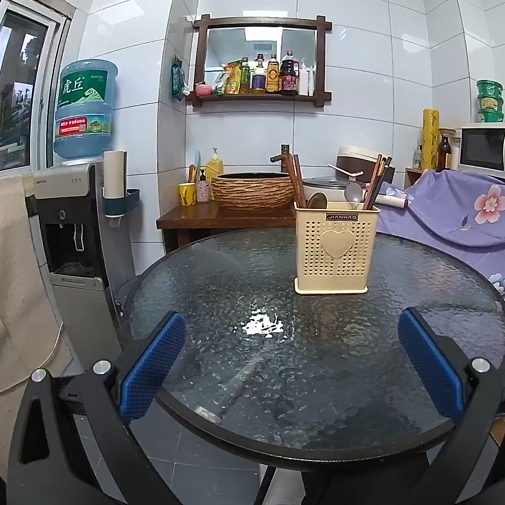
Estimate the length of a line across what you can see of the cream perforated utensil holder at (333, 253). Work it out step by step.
Real size ≈ 13.3 cm
Edges: (296, 248), (372, 247)
Size in the image = √((372 − 296)² + (248 − 247)²) = 76 px
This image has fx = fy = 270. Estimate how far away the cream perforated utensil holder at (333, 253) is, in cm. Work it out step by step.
Distance = focal length × real size / size in the image = 270 × 13.3 / 76 = 47.2 cm
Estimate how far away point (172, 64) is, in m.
0.94
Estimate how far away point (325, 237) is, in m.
0.44
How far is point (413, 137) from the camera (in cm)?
144.7
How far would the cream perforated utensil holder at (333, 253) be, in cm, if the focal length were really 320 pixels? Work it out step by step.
Distance = focal length × real size / size in the image = 320 × 13.3 / 76 = 56.0 cm
